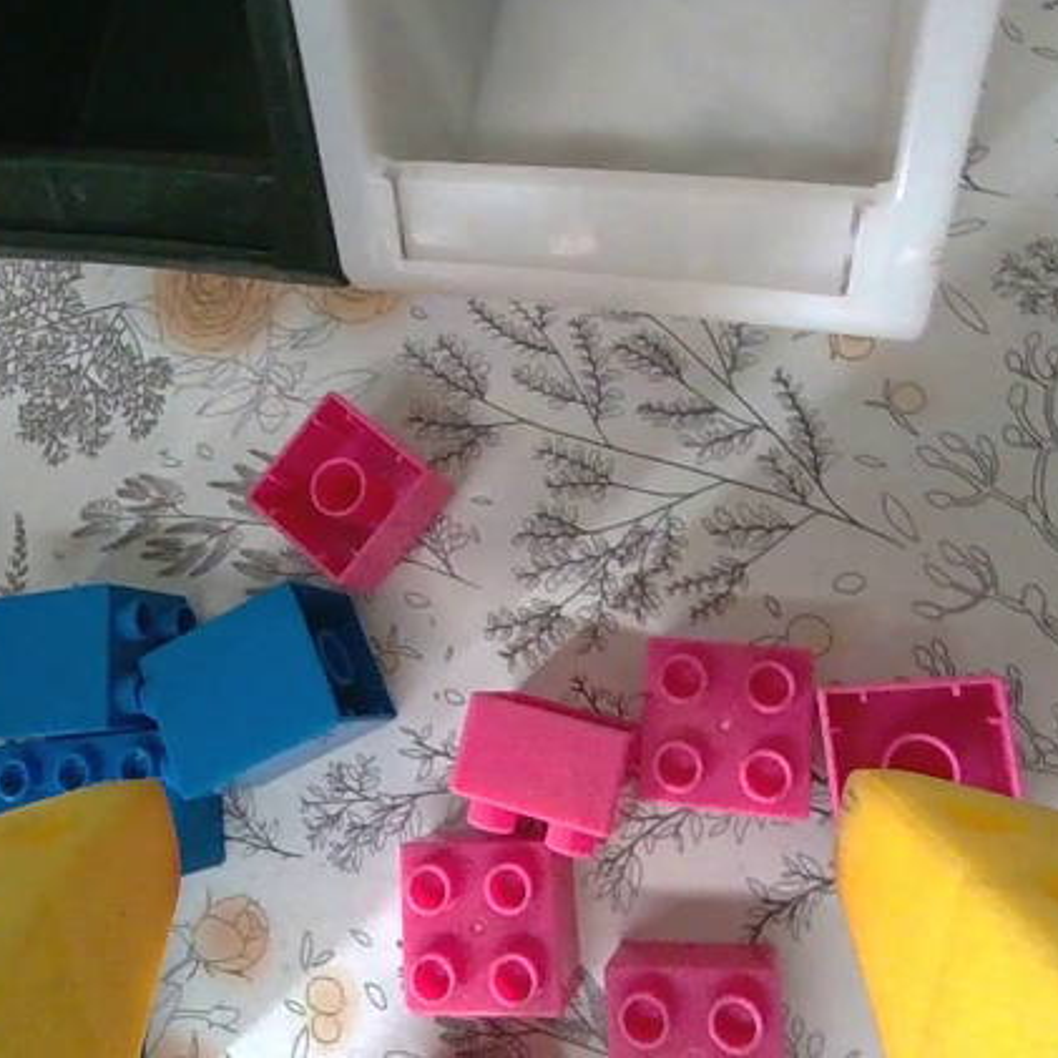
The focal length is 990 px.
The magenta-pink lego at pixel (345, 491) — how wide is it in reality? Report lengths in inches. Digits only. 1.4
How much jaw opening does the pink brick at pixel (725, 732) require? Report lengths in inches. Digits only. 1.2
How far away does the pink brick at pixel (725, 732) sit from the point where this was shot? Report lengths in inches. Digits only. 7.3
